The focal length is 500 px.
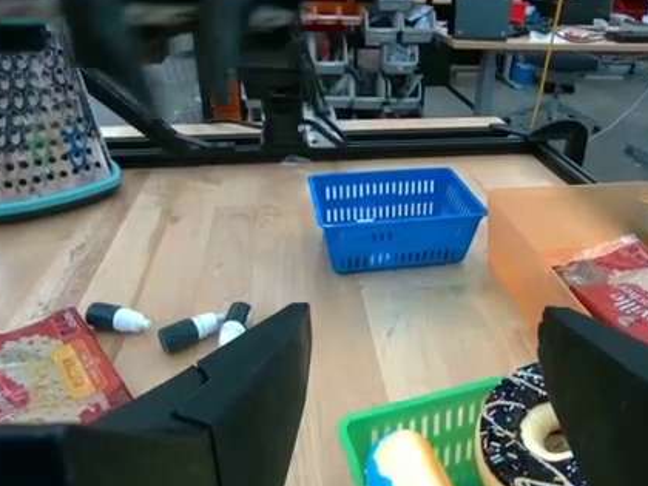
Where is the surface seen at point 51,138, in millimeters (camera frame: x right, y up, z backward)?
(-288, 112, -559)

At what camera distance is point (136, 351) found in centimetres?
37.8

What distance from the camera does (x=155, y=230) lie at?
1.751 feet

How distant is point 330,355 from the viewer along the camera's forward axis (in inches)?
14.40

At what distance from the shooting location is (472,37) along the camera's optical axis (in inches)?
80.22

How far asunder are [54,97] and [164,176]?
0.149 m

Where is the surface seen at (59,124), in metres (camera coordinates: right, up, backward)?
(-0.281, 0.127, -0.560)

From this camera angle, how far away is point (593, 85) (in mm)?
3953

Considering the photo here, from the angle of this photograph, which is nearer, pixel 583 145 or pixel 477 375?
pixel 477 375

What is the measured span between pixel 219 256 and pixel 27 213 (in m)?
0.233

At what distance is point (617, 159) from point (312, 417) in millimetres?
3124

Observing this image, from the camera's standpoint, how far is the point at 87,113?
57.5cm

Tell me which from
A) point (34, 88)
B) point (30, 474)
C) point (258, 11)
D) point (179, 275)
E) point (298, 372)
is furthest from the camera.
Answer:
point (34, 88)

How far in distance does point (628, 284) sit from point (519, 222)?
11.3cm

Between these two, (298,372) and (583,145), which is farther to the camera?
(583,145)

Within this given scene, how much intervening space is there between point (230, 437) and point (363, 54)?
2286mm

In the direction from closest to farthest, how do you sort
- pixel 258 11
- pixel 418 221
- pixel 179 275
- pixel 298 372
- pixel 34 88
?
pixel 298 372
pixel 258 11
pixel 418 221
pixel 179 275
pixel 34 88

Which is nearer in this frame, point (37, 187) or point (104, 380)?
point (104, 380)

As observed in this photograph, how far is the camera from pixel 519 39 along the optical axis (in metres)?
2.065

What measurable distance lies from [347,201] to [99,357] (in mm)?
270

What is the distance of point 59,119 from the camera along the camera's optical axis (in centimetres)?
56.0

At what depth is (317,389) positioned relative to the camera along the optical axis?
13.33 inches

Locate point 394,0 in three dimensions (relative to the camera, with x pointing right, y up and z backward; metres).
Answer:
(0.291, 0.996, -2.013)
